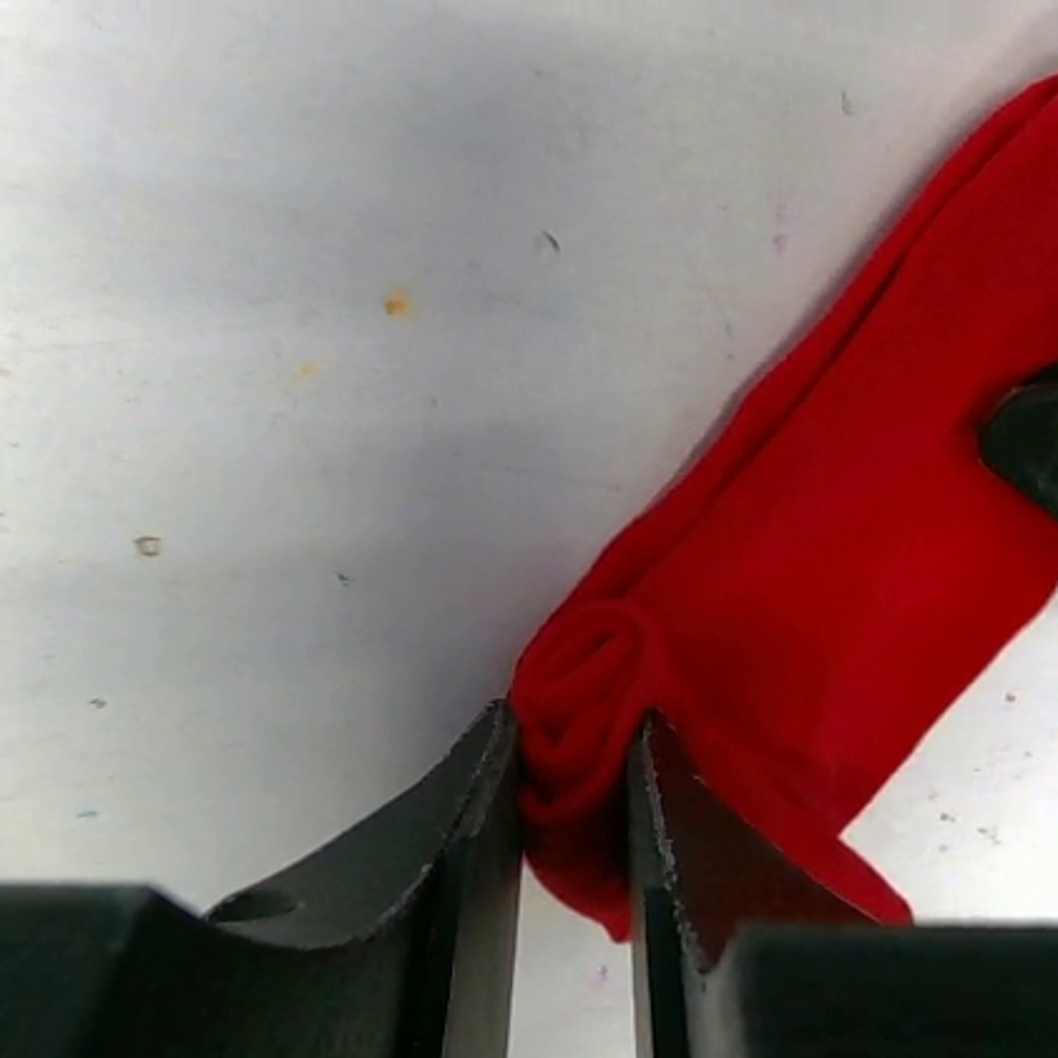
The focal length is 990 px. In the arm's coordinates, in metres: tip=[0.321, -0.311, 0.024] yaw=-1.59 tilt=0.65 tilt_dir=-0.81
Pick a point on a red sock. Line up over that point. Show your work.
Red sock: pixel (805, 601)
Spot straight below the gripper: (580, 726)
Error right in the image ≈ 0.043 m
Error up in the image ≈ 0.011 m
Image right, in the arm's axes = (cos(yaw), sin(yaw)) = (cos(-1.59), sin(-1.59)) = (-0.019, -1.000)
Image up, in the arm's axes = (-sin(yaw), cos(yaw)) = (1.000, -0.019)
Move = error right × image right + error up × image up = 0.043 × (-0.019, -1.000) + 0.011 × (1.000, -0.019) = (0.010, -0.043) m
Goal = tip + move = (0.321, -0.311) + (0.010, -0.043) = (0.331, -0.354) m
Length of the move = √(0.010² + (-0.043)²) = 0.044 m
Already lined up (within 0.02 m)? 0.044 ≥ 0.02, so no
